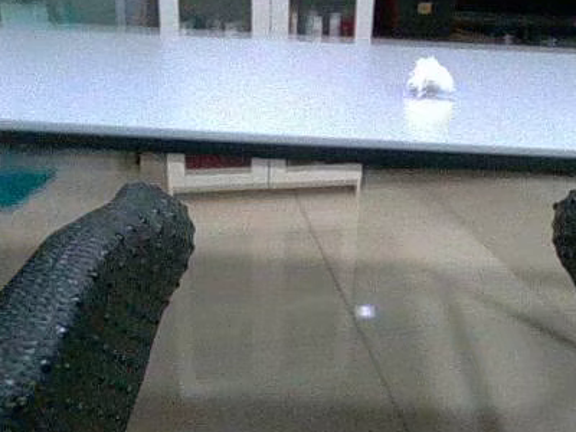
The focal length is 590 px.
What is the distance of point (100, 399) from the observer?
7.5cm

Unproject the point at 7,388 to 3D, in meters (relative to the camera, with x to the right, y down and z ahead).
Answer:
(-0.028, 0.017, 0.062)

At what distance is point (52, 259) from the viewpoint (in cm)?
7.6

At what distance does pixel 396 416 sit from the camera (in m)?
1.017

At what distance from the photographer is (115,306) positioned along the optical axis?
8.0 centimetres

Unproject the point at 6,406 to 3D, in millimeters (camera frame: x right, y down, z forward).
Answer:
(-27, 18, 61)

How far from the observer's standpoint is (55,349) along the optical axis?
66 millimetres

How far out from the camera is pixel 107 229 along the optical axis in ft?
0.276

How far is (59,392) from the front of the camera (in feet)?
0.218

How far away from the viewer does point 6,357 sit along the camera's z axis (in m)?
0.064

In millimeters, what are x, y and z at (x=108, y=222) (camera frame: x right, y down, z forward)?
(-25, 1, 86)

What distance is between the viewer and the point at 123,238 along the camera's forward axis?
8.4cm
